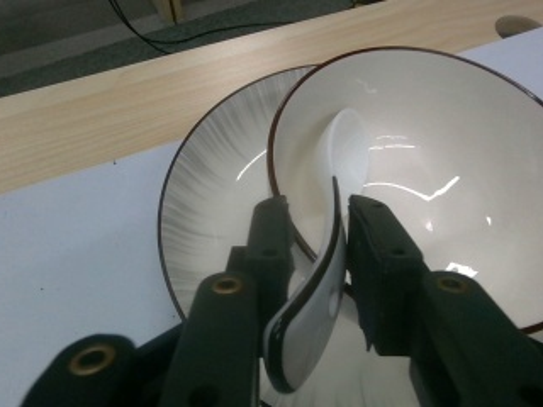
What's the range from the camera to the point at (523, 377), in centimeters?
5.0 centimeters
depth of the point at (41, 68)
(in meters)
1.184 meters
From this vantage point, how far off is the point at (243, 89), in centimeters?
19.0 centimeters
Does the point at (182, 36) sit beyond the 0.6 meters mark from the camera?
yes
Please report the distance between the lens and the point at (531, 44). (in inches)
10.5 inches
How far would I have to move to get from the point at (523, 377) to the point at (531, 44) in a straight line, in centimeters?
30.6 centimeters
